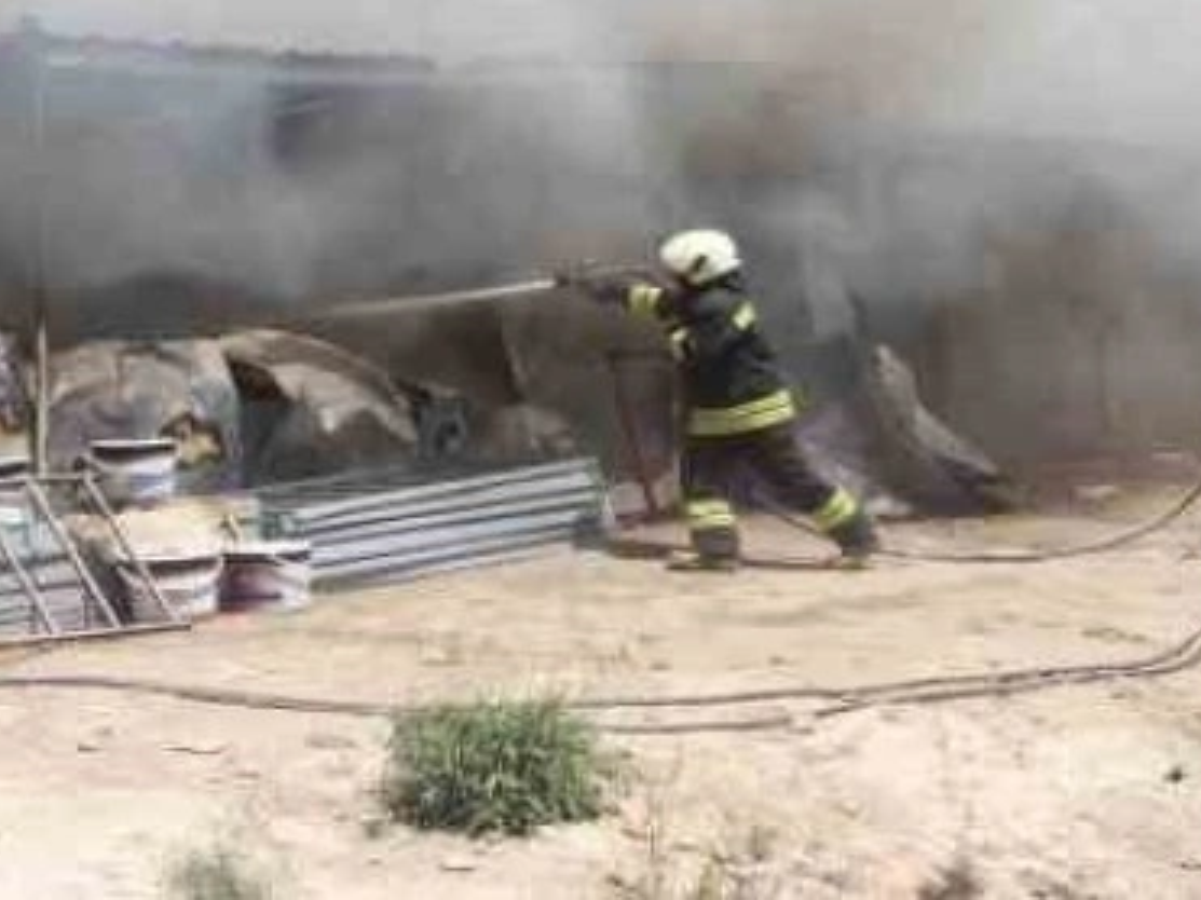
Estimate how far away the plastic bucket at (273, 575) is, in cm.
910.9
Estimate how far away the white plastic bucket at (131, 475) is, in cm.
920.3
